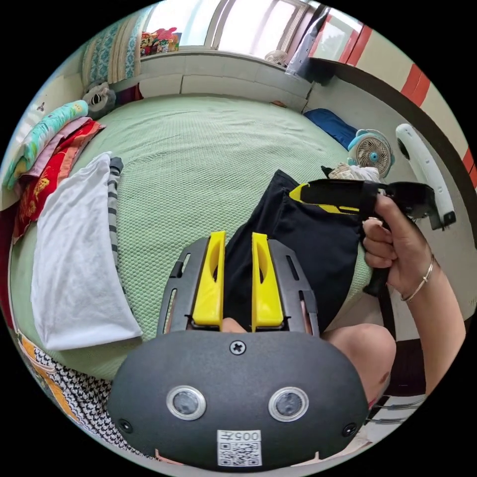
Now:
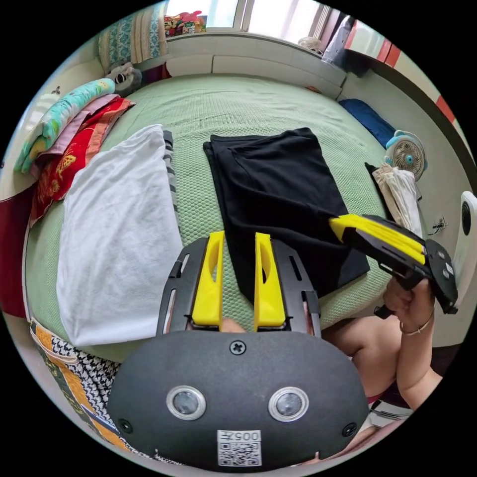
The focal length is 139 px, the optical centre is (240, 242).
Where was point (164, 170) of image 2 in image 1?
[105, 195]
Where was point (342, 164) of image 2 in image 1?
[293, 170]
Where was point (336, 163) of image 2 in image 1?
[284, 170]
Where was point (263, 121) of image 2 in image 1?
[211, 139]
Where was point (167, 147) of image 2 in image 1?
[113, 173]
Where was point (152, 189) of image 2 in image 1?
[93, 212]
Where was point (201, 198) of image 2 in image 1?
[138, 218]
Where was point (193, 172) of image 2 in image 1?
[135, 194]
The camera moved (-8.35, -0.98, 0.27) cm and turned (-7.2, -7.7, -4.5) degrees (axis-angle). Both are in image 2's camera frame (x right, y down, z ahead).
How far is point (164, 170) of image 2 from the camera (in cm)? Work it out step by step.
Match in image 1: (105, 195)
Lens distortion: too large to triangulate
Depth ≈ 16.8 cm
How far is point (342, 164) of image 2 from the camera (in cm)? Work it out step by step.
Match in image 1: (293, 170)
Lens distortion: too large to triangulate
Depth ≈ 31.1 cm
